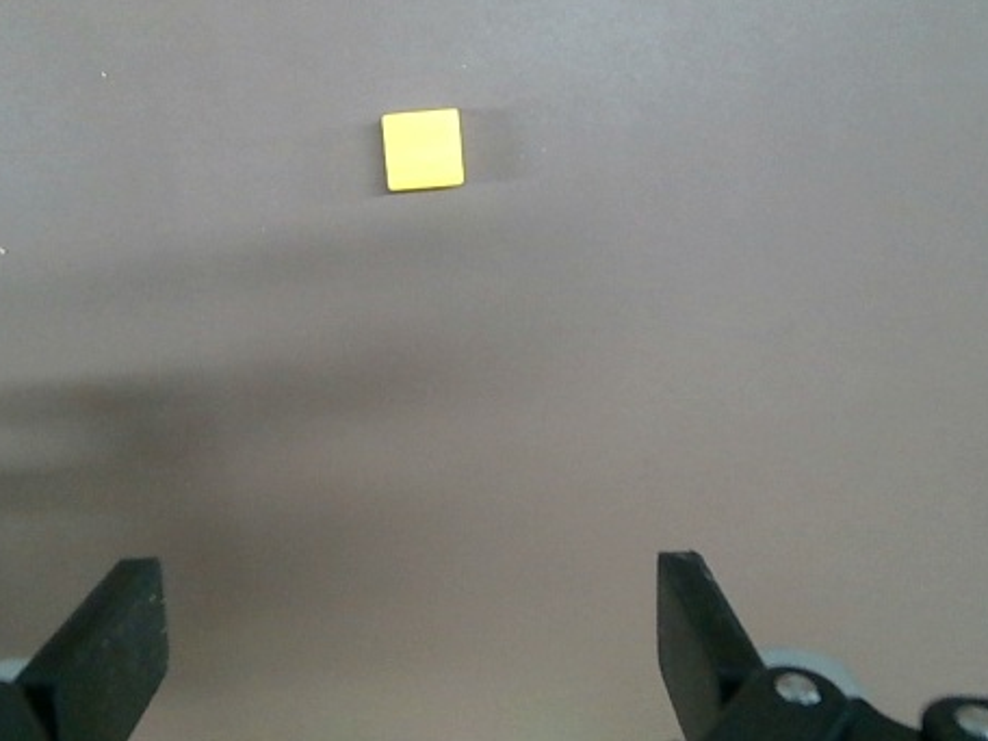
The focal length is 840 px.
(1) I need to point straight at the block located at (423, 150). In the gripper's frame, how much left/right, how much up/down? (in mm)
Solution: left 14 mm and up 88 mm
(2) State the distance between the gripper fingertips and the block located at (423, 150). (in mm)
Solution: approximately 413 mm
